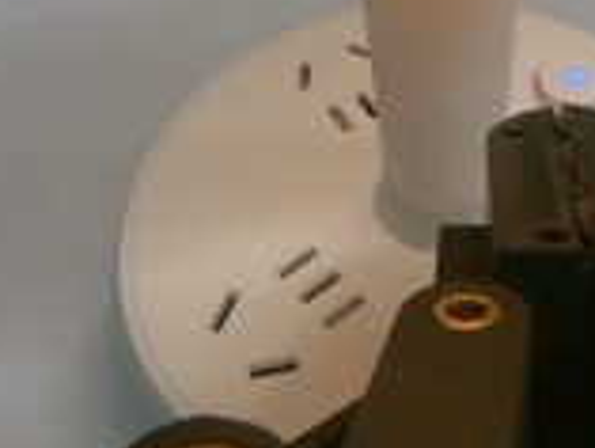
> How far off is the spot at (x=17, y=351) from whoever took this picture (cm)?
Its depth is about 18.4cm.
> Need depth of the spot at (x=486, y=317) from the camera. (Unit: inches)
2.7in, roughly.
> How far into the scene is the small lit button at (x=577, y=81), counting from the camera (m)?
Depth: 0.161m.
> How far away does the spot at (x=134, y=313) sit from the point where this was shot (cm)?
The camera is 14.8cm from the spot at (x=134, y=313).
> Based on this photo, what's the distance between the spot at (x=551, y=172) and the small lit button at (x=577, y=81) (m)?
My estimate is 0.083m.
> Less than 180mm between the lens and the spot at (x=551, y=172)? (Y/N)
Y.
